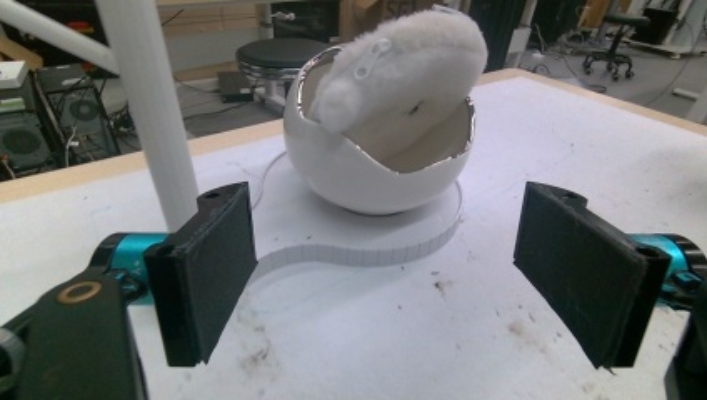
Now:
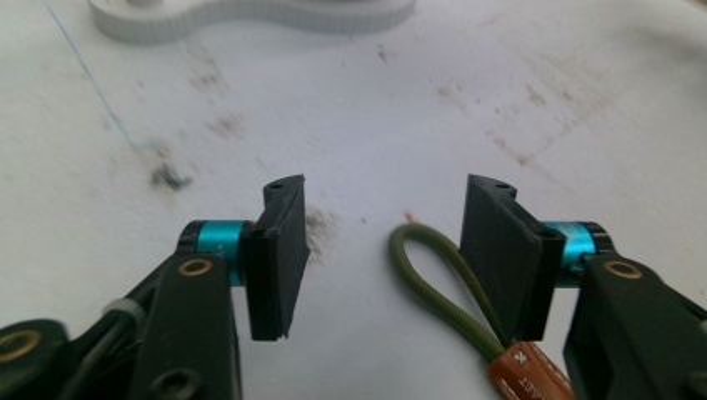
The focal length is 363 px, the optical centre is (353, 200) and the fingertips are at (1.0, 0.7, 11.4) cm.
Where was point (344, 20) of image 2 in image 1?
[393, 253]
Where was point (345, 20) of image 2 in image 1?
[395, 252]
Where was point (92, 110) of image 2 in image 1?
out of view
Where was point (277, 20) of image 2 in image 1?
[325, 261]
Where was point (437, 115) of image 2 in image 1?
[518, 370]
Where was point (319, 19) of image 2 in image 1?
[367, 255]
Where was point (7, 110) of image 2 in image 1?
out of view
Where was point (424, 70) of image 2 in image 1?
[488, 299]
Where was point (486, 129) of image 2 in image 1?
[581, 383]
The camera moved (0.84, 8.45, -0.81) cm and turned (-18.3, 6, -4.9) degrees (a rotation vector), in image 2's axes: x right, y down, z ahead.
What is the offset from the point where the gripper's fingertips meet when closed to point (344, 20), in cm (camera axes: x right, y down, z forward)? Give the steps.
Match in image 1: (393, 253)
Lens distortion: small
Without the rotation = (393, 253) rotated by (18.3, -6, 4.9) degrees = (355, 138)
Parallax in y = 138 - 20 = 118 px
Pixels from centre = 138 - 200 = -62 px
Depth = (focal length * move down - pixels from centre * move ahead) / parallax = (363 * 8.45 - (-62) * (-0.81)) / 118 = (3067.35 - 50.22) / 118 = 3017.13 / 118 = 25.6 cm
Right of the camera = (x - centre x) * depth / focal length = (344 - 353) * 25.6 / 363 = -0.6 cm
Down from the camera = (y - centre y) * depth / focal length = (20 - 200) * 25.6 / 363 = -12.7 cm
From the fingertips = (right, down, depth) - fingertips = (-0.6, -12.7, 25.6) - (1.0, 0.7, 11.4) = (-1.6, -13.4, 14.2) cm
Between the fingers? no
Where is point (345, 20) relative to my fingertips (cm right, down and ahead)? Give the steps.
Match in image 1: (395, 252)
Lens distortion: small
Without the rotation = (395, 252) rotated by (18.3, -6, 4.9) degrees = (357, 137)
Parallax in y = 137 - 20 = 117 px
Pixels from centre = 137 - 200 = -63 px
Depth = (focal length * move down - pixels from centre * move ahead) / parallax = (363 * 8.45 - (-63) * (-0.81)) / 117 = (3067.35 - 51.03) / 117 = 3016.32 / 117 = 25.8 cm
Right of the camera = (x - centre x) * depth / focal length = (345 - 353) * 25.8 / 363 = -0.6 cm
Down from the camera = (y - centre y) * depth / focal length = (20 - 200) * 25.8 / 363 = -12.8 cm
From the fingertips = (right, down, depth) - fingertips = (-0.6, -12.8, 25.8) - (1.0, 0.7, 11.4) = (-1.6, -13.5, 14.4) cm
Between the fingers? no
